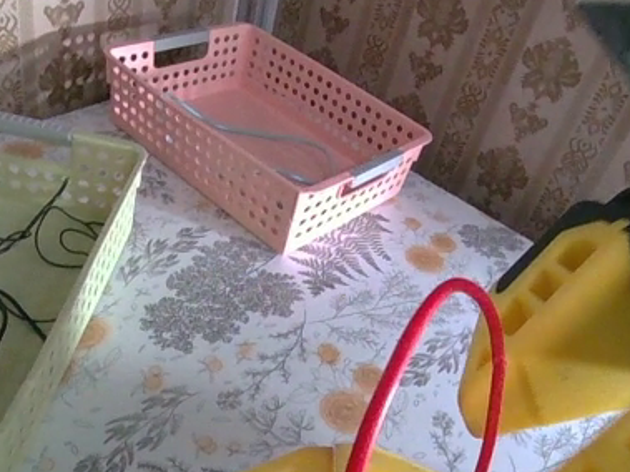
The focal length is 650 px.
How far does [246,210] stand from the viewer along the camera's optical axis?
60.8 cm

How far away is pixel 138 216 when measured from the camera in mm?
600

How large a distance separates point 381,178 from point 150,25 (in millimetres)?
354

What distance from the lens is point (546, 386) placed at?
0.169 m

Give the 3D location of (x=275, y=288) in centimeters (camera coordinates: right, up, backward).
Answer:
(-3.5, -4.6, -56.8)

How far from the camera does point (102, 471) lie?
1.324 feet

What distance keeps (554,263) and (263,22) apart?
790mm

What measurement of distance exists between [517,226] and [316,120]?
280mm

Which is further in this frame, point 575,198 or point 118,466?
point 575,198

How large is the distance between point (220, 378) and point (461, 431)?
0.187 meters

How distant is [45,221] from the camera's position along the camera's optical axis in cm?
55.7

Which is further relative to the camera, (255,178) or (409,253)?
(409,253)

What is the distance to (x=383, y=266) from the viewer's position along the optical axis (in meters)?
0.624

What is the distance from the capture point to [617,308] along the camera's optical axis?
0.168 metres

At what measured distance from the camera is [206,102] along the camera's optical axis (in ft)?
2.568

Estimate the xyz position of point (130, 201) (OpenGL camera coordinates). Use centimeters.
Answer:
(-15.1, 2.8, -53.2)

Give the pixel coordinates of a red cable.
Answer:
(373, 431)

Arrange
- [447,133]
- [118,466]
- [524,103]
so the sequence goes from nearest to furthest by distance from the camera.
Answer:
[118,466] → [524,103] → [447,133]
